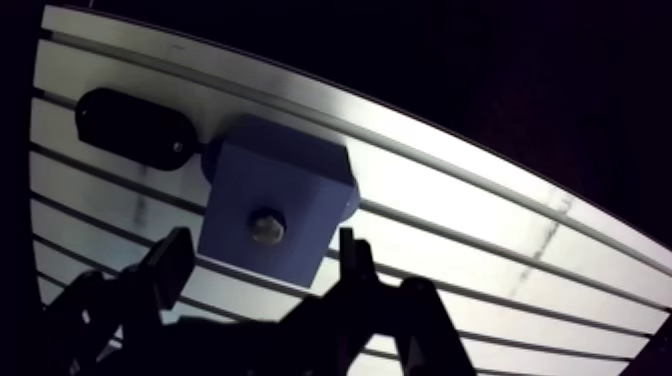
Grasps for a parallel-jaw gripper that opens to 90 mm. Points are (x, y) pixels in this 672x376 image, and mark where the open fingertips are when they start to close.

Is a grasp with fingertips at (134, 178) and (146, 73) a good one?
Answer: Yes

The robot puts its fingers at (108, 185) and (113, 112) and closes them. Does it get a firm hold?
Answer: No

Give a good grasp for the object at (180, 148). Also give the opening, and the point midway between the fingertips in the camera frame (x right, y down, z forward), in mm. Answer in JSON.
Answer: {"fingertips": [[126, 163], [135, 85]], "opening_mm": 62, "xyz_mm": [-150, -54, 254]}

